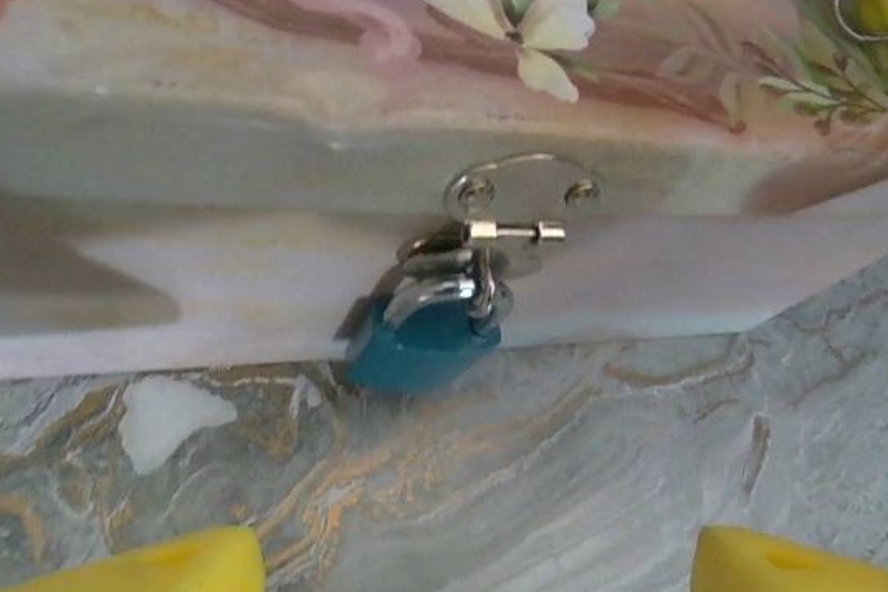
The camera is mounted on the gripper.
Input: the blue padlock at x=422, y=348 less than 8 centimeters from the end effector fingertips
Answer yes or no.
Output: Yes.
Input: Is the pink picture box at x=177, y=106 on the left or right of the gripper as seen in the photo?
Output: Left.
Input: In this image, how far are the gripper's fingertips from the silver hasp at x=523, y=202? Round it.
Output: 5 centimeters.
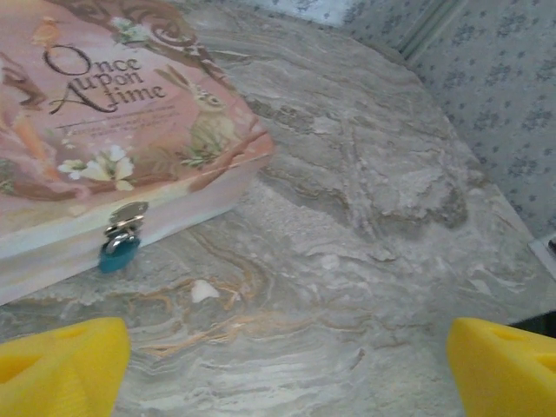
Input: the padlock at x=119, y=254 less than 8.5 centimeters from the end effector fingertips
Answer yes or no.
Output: No.
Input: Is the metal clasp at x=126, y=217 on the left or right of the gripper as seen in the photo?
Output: Left.
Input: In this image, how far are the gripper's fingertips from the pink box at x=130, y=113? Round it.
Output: 19 centimeters.
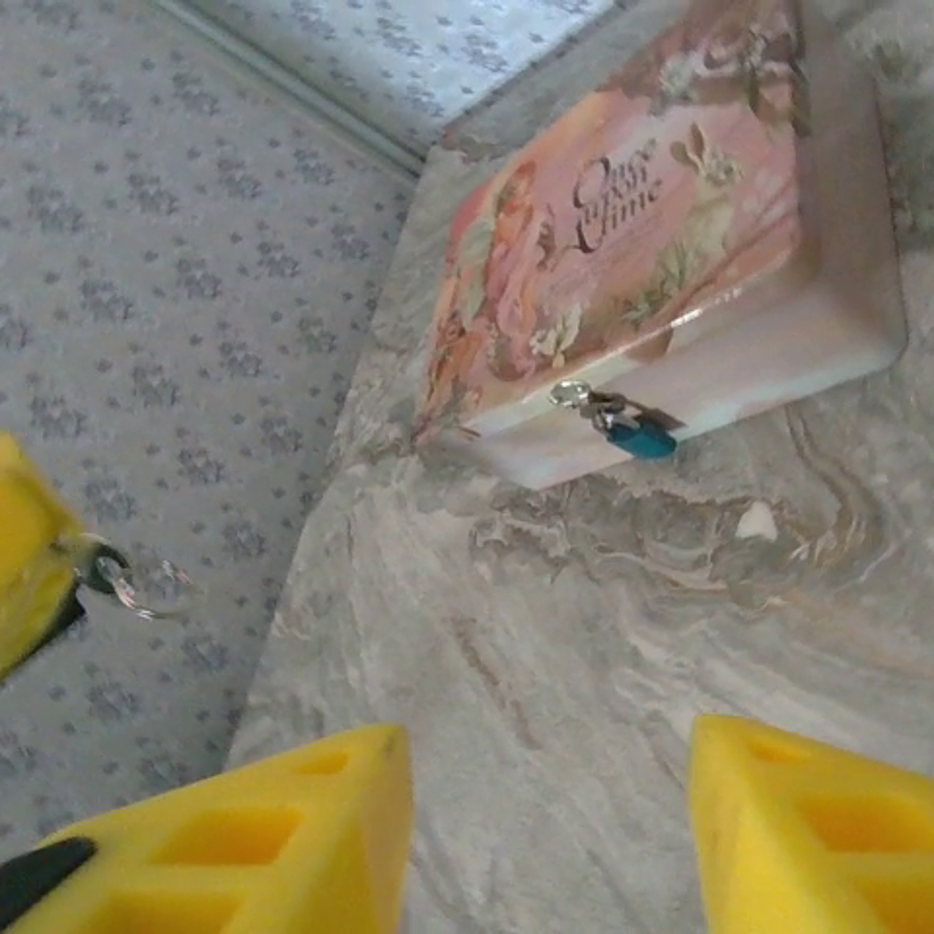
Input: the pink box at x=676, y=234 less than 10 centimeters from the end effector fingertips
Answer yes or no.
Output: No.
